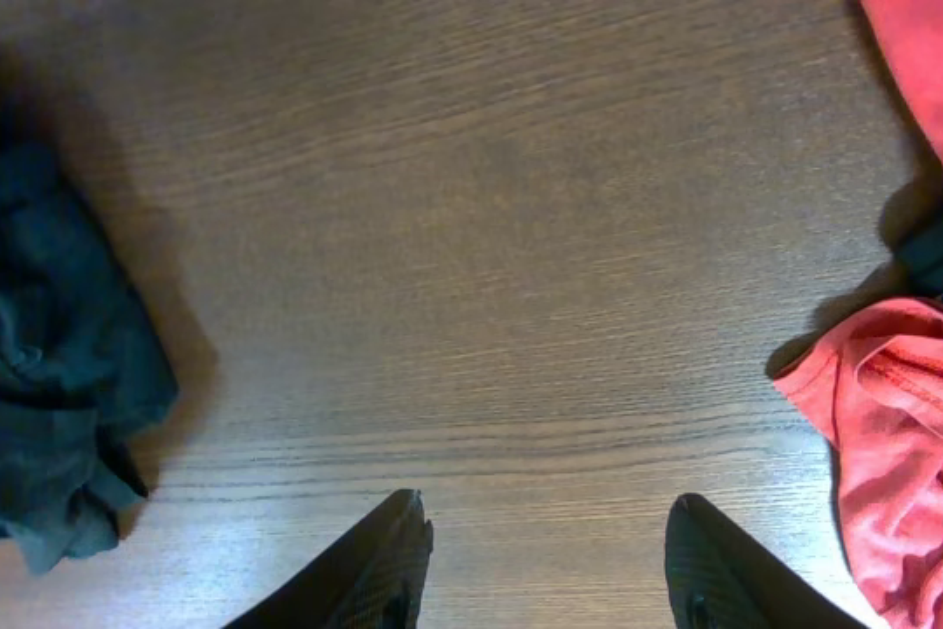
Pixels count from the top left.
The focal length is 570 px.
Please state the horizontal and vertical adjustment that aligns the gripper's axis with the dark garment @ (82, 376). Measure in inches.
left 9.7 in; down 3.2 in
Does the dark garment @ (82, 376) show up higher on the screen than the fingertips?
yes
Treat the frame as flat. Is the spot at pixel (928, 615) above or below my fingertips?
below
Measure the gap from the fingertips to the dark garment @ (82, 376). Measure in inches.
12.4 in
